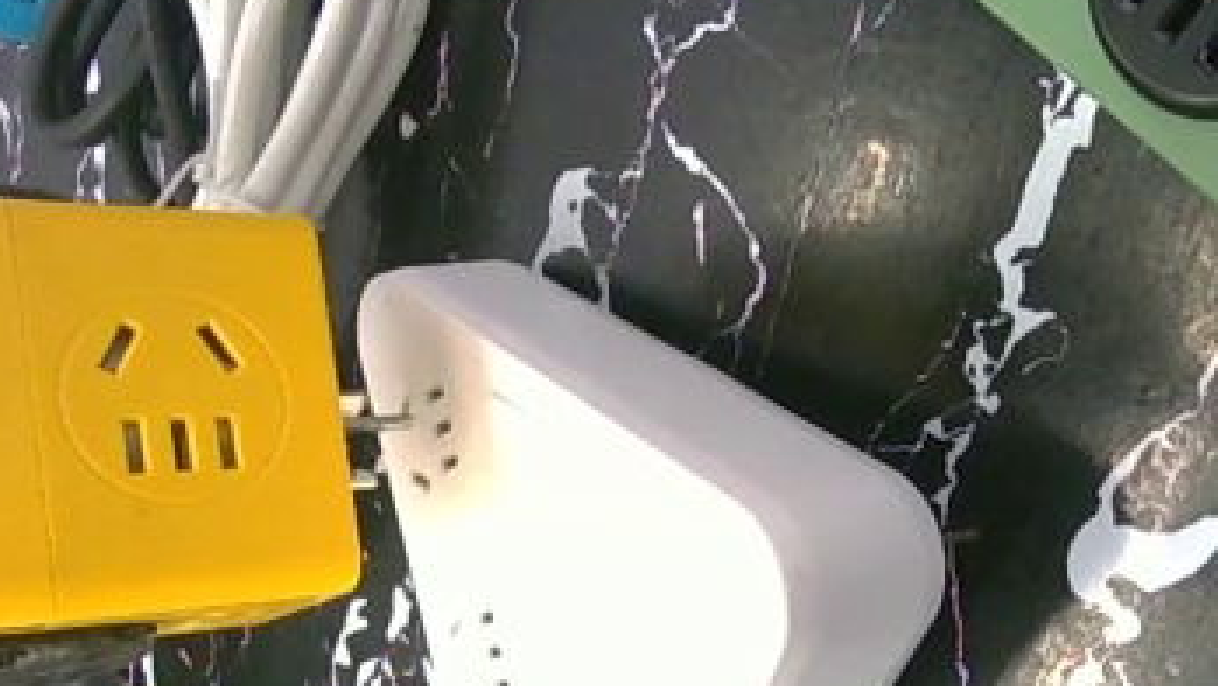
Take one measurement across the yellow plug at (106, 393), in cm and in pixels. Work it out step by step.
Physical span ~ 5.9 cm
Endpoints: (101, 208), (113, 621)
Apparent span = sqrt((113 - 101)**2 + (621 - 208)**2) = 413 px
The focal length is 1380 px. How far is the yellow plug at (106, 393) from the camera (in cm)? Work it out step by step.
Depth = focal length * physical span / apparent span = 1380 * 5.9 / 413 = 19.7 cm
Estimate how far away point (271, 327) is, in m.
0.205
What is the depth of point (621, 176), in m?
0.260
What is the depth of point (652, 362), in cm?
22.4
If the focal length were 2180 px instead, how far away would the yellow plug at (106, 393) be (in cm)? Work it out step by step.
Depth = focal length * physical span / apparent span = 2180 * 5.9 / 413 = 31.1 cm
